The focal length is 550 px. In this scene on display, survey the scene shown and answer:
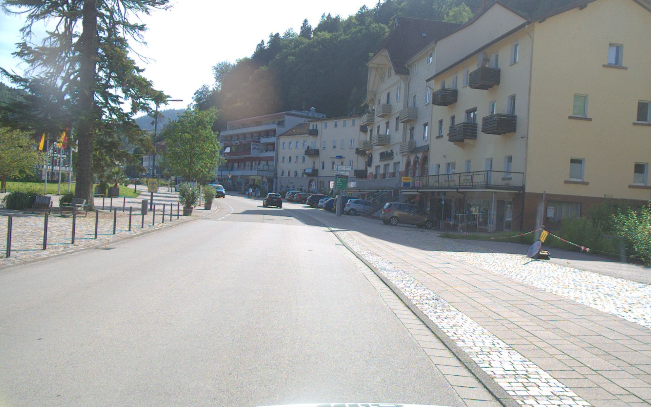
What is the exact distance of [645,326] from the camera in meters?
7.11

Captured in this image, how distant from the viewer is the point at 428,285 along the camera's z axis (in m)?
10.5

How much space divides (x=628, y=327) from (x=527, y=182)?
26.8 meters

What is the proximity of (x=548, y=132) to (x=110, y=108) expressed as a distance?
82.1 ft

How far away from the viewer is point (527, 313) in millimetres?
7899

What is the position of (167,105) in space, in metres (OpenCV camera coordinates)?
(-8.44, -4.65, 28.28)

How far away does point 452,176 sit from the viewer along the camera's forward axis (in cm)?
3792

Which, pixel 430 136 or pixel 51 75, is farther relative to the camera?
pixel 430 136

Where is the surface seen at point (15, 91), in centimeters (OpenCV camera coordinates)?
(-1550, -509, 2692)

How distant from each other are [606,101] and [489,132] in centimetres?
706

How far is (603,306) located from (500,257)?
8200 mm

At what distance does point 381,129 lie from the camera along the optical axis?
66.3m

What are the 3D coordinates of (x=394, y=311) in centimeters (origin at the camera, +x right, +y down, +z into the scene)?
(91, 152, 786)

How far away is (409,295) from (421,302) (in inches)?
24.3

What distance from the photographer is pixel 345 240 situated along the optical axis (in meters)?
23.1

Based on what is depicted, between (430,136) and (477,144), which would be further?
(430,136)

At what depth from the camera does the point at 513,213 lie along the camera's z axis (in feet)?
112

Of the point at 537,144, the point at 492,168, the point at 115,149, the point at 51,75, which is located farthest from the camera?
the point at 492,168

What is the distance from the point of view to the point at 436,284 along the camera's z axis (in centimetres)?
1065

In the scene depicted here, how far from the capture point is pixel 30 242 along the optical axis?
15.1 metres

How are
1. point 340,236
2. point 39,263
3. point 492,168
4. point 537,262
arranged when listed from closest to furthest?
point 39,263 < point 537,262 < point 340,236 < point 492,168

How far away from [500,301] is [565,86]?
2822 cm

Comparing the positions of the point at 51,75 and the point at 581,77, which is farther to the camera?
the point at 581,77
